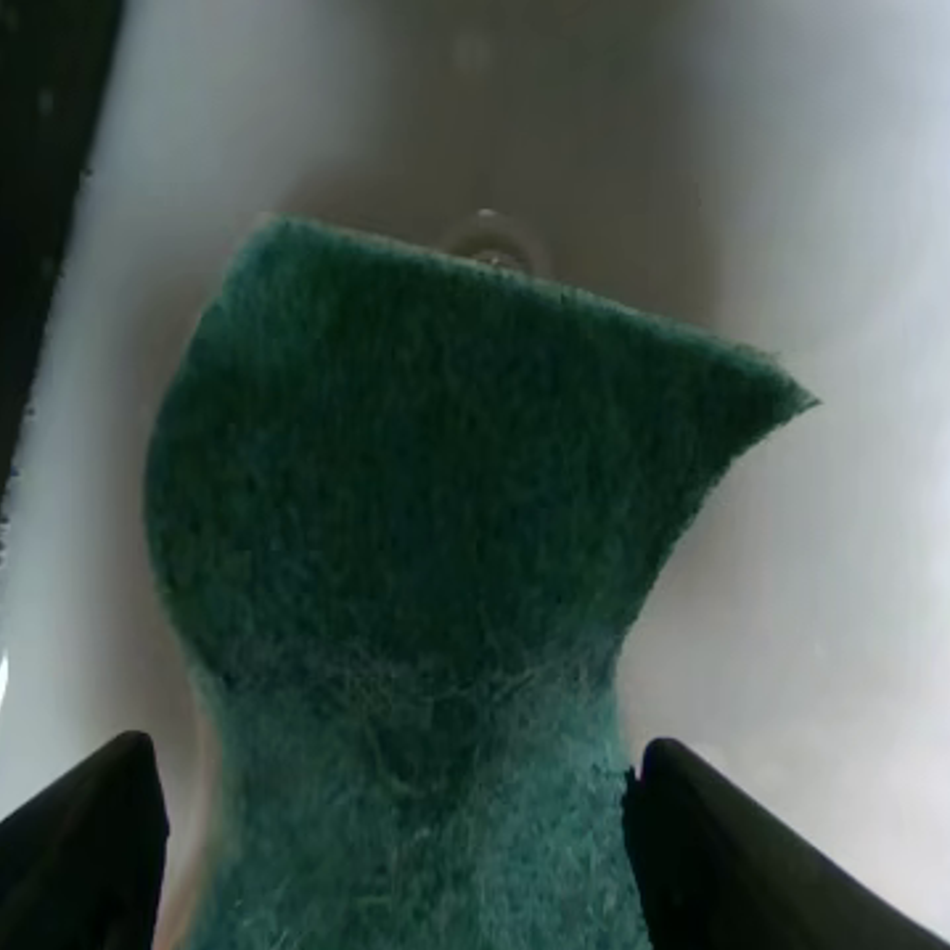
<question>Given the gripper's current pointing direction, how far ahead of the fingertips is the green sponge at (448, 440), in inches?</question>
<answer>Around 0.6 inches to go.</answer>
